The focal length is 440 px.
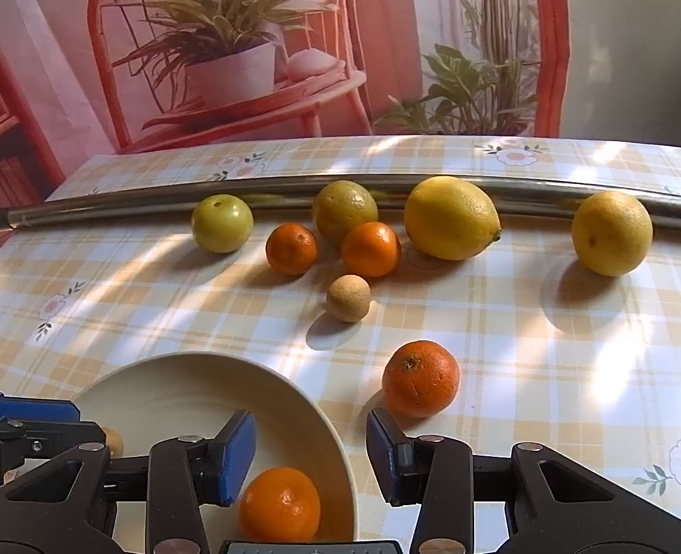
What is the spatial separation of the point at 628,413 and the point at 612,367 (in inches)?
1.19

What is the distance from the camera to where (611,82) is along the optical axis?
110.5 cm

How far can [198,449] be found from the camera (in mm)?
97

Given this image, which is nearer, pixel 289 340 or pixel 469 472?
pixel 469 472

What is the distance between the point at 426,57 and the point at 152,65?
0.47 meters

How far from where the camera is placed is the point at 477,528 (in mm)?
169

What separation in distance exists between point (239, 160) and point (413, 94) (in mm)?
454

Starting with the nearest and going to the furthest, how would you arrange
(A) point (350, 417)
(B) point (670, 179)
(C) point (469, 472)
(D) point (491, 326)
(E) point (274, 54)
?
(C) point (469, 472), (A) point (350, 417), (D) point (491, 326), (B) point (670, 179), (E) point (274, 54)

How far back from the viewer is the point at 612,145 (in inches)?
15.55

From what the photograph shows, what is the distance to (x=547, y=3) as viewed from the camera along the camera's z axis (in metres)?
0.72

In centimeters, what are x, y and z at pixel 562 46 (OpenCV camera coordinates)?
(47.8, -49.8, 78.8)

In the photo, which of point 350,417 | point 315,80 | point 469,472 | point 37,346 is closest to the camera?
point 469,472

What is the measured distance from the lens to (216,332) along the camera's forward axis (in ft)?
0.94

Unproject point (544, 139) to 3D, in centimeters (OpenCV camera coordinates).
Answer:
(21.6, -14.7, 42.5)

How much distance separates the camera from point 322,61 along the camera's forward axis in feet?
2.23

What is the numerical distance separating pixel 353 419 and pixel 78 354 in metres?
0.21

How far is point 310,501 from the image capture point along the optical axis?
168 mm

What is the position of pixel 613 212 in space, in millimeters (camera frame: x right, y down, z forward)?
(166, -42, 237)

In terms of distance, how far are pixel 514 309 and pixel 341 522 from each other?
6.45 inches

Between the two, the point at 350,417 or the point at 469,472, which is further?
the point at 350,417

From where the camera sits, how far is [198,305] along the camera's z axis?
30.9 centimetres

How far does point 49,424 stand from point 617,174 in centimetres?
45.9

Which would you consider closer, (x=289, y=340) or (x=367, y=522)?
(x=367, y=522)
